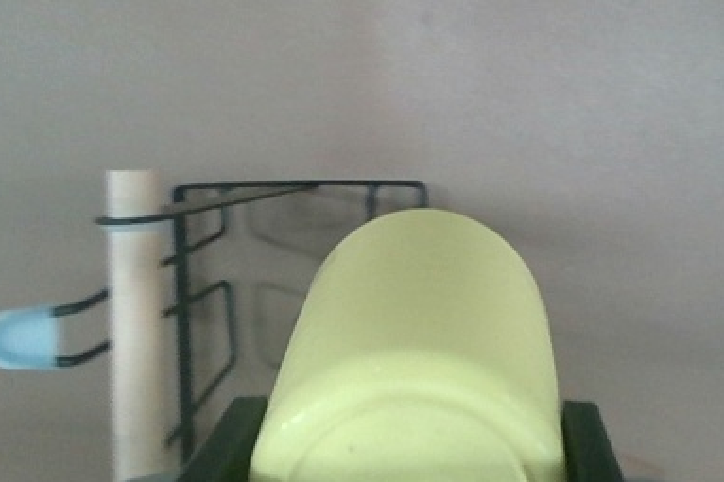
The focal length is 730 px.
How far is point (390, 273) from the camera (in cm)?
16.3
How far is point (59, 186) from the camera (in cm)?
39.1
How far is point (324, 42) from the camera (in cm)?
37.8
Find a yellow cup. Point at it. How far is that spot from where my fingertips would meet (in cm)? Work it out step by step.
Where the fingertips would meet: pixel (419, 435), depth ≈ 16.4 cm
Yellow cup: pixel (407, 479), depth ≈ 12.4 cm
Forward = object depth - fingertip depth = 12.4 - 16.4 = -4.0 cm
Right of the fingertips ≈ 0.0 cm
Down from the fingertips ≈ -0.7 cm
Distance = √(forward² + right² + down²) = √((-4.0)² + 0.0² + (-0.7)²) = 4.1 cm
